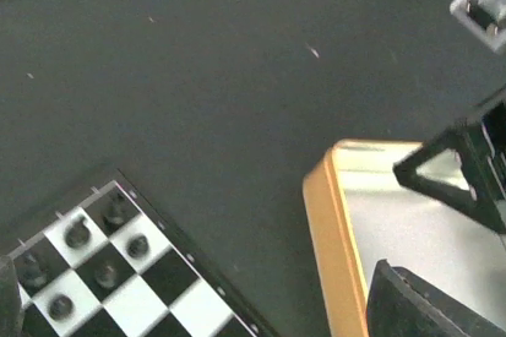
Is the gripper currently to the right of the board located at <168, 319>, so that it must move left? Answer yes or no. yes
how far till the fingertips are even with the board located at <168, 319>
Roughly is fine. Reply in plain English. The axial distance from the jaws to the board located at <168, 319> is 16 centimeters.
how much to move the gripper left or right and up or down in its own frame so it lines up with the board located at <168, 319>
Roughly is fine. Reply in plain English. To line the gripper up with the board located at <168, 319> in its own frame, it should move 2 centimeters left and 18 centimeters down.
